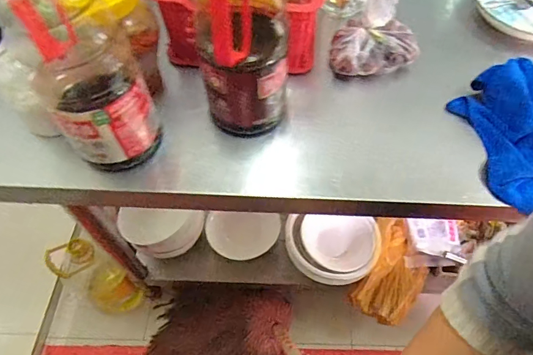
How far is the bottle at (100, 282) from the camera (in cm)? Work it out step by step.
Edges: (56, 246), (137, 308)
Actual size ≈ 27.3 cm
Apparent size = √((137 - 56)² + (308 - 246)²) = 102 px
Focal length ≈ 410 px
Distance from the camera = focal length · actual size / apparent size = 410 · 27.3 / 102 = 109.7 cm
